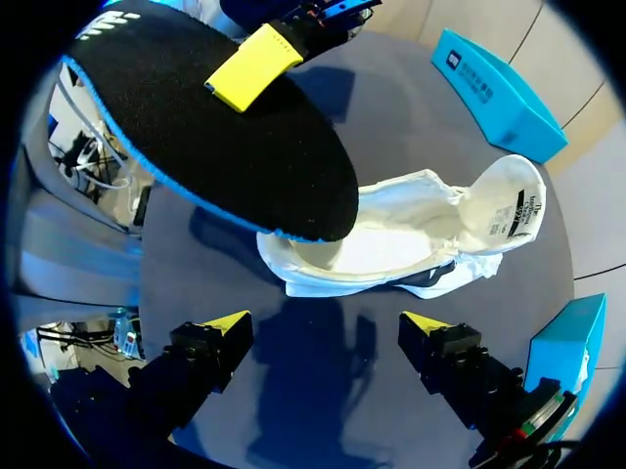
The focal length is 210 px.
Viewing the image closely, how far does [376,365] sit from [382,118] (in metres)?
0.357

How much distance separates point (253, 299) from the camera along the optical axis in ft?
0.689

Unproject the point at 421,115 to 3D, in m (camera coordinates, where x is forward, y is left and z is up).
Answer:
(0.299, -0.174, 0.230)

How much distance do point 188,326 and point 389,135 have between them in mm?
330

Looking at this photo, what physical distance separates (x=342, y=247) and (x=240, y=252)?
0.119m

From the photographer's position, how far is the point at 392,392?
18.8 centimetres

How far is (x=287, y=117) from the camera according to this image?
8.4 cm

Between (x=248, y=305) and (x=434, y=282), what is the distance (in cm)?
19.6

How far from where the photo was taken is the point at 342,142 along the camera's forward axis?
26.9cm

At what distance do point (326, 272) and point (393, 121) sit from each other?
29.0cm

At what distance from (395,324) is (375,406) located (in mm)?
110

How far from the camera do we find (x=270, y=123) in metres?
0.077

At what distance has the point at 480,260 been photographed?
0.539 ft

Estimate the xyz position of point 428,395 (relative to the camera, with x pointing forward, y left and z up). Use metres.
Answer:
(0.186, -0.133, -0.201)

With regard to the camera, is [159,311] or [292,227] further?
[159,311]

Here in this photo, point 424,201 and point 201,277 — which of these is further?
point 201,277

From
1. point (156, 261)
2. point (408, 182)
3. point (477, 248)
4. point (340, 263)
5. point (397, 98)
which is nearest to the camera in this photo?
point (477, 248)

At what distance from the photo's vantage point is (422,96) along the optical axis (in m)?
0.320

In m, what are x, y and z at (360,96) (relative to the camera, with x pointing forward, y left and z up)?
(0.302, -0.061, 0.261)

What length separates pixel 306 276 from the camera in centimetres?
13.3

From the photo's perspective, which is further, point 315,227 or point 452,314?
point 452,314

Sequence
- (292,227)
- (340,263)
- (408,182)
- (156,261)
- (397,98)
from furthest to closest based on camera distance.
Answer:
1. (397,98)
2. (156,261)
3. (340,263)
4. (408,182)
5. (292,227)

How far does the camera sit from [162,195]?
0.773ft
